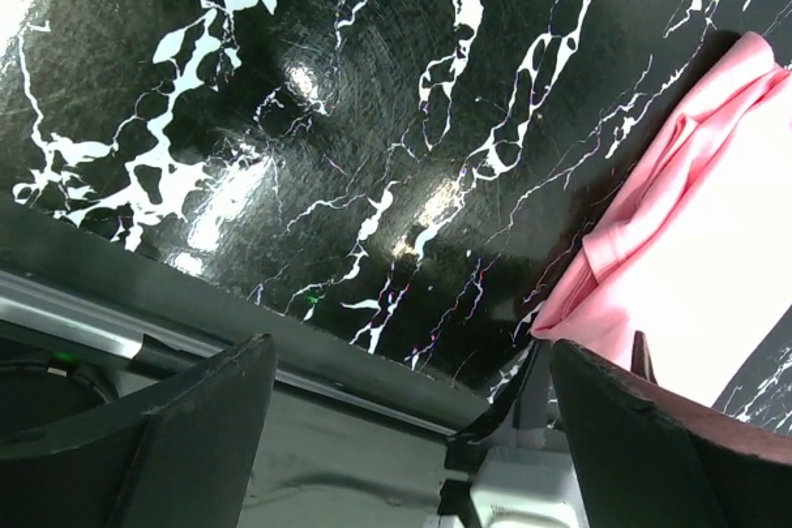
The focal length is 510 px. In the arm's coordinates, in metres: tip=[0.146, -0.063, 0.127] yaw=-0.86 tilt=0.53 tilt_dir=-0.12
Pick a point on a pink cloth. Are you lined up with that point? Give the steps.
Pink cloth: at (711, 239)
Where the gripper would land: (316, 209)
Error right in the image ≈ 0.250 m
Error up in the image ≈ -0.044 m
Image right, in the arm's axes = (cos(yaw), sin(yaw)) = (cos(-0.86), sin(-0.86)) = (0.652, -0.758)
Image up, in the arm's axes = (-sin(yaw), cos(yaw)) = (0.758, 0.652)
Move = error right * image right + error up * image up = 0.250 * (0.652, -0.758) + (-0.044) * (0.758, 0.652) = (0.130, -0.218) m
Target = tip + move = (0.146, -0.063) + (0.130, -0.218) = (0.276, -0.281) m
Distance to move = sqrt(0.130^2 + (-0.218)^2) = 0.254 m
Lined up (within 0.02 m)? 0.254 >= 0.02, so no
